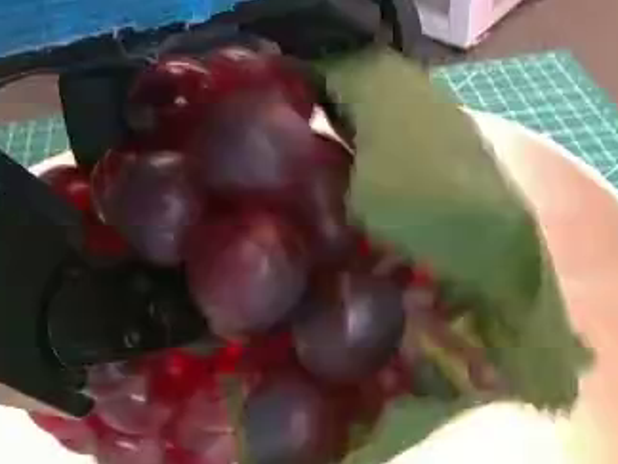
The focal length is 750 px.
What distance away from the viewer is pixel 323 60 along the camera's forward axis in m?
0.125

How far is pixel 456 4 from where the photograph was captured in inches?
73.52

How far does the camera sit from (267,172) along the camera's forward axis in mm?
112

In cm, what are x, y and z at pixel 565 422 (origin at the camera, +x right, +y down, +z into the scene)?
(8.1, 6.0, 24.5)

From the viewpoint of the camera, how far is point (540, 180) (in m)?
0.265

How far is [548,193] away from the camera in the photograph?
0.264 meters

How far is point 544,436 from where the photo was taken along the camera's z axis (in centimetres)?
24.3

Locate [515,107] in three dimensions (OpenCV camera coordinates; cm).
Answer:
(10.3, -6.2, 37.3)

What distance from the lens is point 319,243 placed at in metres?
0.114

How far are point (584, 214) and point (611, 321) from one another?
0.116ft

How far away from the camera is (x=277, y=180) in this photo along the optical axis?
4.42 inches

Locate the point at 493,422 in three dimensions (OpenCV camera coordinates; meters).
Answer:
(0.059, 0.060, 0.247)

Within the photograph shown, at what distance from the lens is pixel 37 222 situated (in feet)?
0.291
